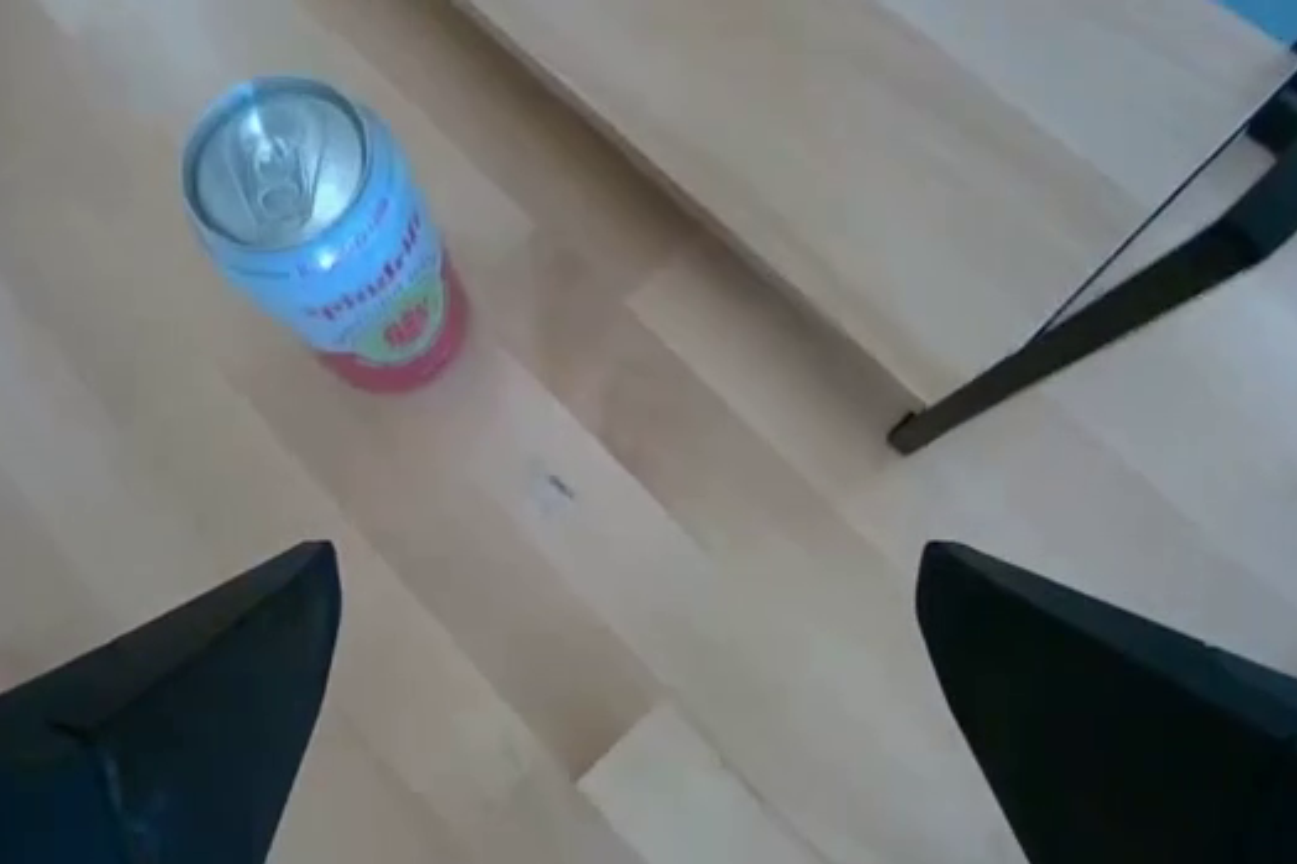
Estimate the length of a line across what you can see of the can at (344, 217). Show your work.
True span: about 6.0 cm
Edge pixels: (266, 308), (402, 151)
Span in the image = sqrt((402 - 266)^2 + (308 - 151)^2) = 208 px
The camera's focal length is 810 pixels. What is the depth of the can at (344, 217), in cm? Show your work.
Distance = focal length * true span / span in the image = 810 * 6.0 / 208 = 23.4 cm
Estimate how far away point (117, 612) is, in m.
0.320
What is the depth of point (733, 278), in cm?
33.5
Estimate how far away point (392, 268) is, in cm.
24.1
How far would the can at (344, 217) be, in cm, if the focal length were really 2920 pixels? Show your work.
Distance = focal length * true span / span in the image = 2920 * 6.0 / 208 = 84.2 cm
